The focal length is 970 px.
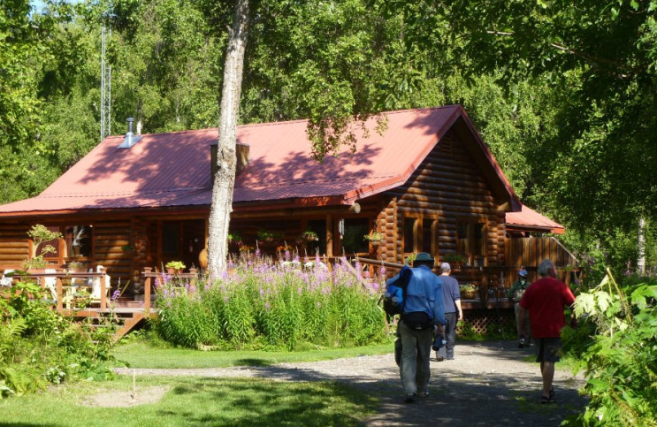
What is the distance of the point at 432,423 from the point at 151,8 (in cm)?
4779

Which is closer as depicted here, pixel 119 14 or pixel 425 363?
pixel 425 363

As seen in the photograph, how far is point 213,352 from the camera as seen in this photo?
1992 centimetres

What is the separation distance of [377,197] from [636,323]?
1904cm

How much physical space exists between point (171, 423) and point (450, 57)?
103 ft

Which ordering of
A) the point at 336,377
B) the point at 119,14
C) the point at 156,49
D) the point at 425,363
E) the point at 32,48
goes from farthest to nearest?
1. the point at 156,49
2. the point at 119,14
3. the point at 32,48
4. the point at 336,377
5. the point at 425,363

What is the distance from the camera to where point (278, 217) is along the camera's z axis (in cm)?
2823

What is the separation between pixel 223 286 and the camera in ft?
68.3

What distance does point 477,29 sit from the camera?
50.0 ft

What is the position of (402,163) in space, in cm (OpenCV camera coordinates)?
(209, -139, 2724)

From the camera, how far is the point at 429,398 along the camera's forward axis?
41.1 feet

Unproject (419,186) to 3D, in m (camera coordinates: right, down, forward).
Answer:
(2.69, -0.81, 28.61)

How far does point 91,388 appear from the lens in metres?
12.1

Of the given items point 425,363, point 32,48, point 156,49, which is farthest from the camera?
point 156,49

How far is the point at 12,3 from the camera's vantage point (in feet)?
90.1

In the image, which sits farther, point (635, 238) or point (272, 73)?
point (635, 238)

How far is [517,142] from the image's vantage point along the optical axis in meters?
44.3

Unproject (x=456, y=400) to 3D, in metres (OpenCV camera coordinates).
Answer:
(1.63, 2.38, 12.32)

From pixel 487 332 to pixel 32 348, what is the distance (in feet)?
50.8

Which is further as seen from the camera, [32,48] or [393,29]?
[393,29]

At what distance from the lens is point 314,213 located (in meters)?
27.0

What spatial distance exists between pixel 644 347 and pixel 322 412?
4383mm

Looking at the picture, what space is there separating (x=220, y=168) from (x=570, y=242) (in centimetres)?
2483
